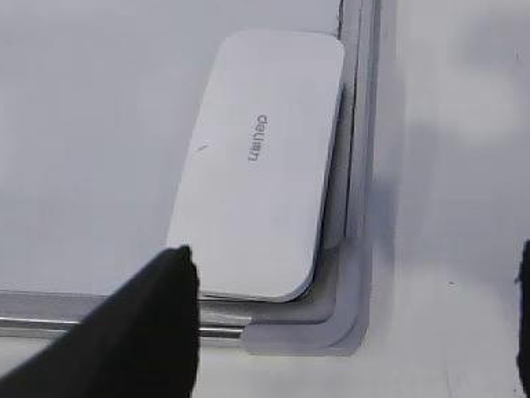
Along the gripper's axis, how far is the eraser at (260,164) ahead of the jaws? 15.9 centimetres
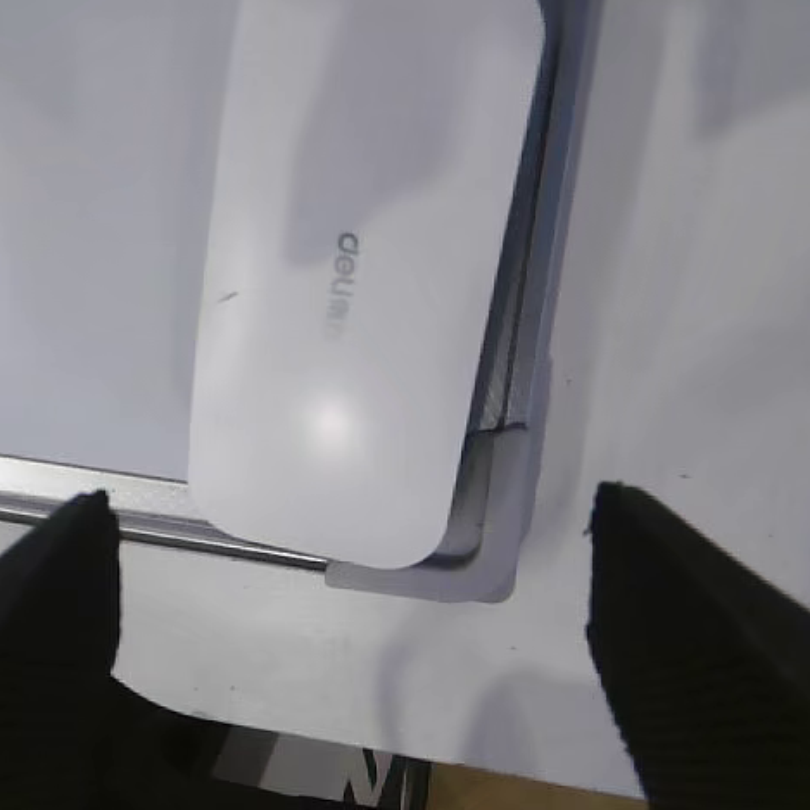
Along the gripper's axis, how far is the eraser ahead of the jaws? 6.6 centimetres
